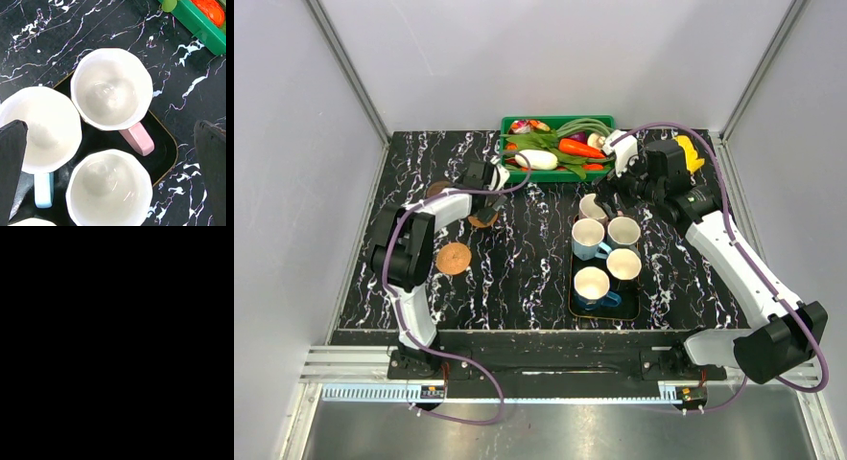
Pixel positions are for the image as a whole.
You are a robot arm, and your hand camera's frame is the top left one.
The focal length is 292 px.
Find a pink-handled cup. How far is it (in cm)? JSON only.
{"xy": [111, 88], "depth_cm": 33.0}
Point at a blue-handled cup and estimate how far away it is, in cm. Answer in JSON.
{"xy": [41, 129], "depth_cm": 28.3}
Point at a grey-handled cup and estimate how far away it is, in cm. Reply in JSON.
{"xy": [109, 195], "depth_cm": 30.1}
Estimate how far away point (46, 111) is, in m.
0.283
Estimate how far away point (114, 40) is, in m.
0.421
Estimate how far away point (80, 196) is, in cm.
28.2
